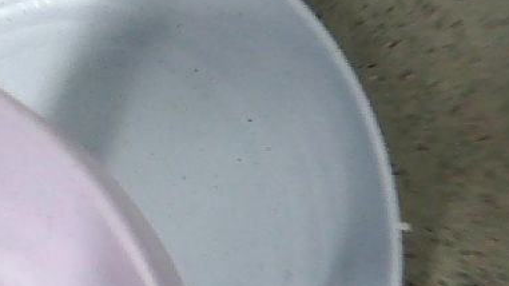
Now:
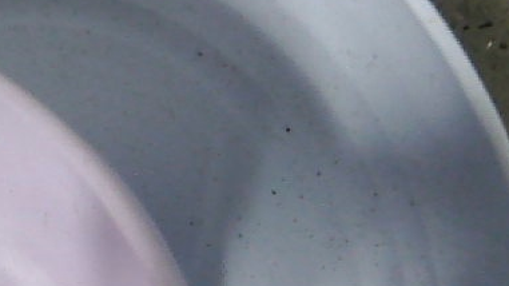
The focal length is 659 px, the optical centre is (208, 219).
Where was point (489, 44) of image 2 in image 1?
[373, 77]
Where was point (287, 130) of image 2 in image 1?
[250, 120]
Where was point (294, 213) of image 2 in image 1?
[250, 174]
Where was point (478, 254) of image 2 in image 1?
[360, 191]
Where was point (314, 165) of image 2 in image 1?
[264, 143]
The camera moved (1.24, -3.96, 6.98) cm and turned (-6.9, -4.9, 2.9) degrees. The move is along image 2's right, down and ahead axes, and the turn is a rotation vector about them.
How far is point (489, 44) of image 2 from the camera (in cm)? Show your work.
In image 1: (373, 77)
Lens distortion: small
Without the rotation = (373, 77) rotated by (6.9, 4.9, -2.9) degrees = (431, -24)
Disparity in y = -24 - 44 = -68 px
Pixels from centre = -24 - 219 = -243 px
Depth = (focal length * move down - pixels from centre * move ahead) / disparity = (659 * (-3.96) - (-243) * 6.98) / (-68) = (-2609.64 - (-1696.14)) / (-68) = -913.5 / (-68) = 13.4 cm
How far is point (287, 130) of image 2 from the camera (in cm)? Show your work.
In image 1: (250, 120)
Lens distortion: small
Without the rotation = (250, 120) rotated by (6.9, 4.9, -2.9) degrees = (302, 32)
Disparity in y = 32 - 130 = -98 px
Pixels from centre = 32 - 219 = -187 px
Depth = (focal length * move down - pixels from centre * move ahead) / disparity = (659 * (-3.96) - (-187) * 6.98) / (-98) = (-2609.64 - (-1305.26)) / (-98) = -1304.38 / (-98) = 13.3 cm
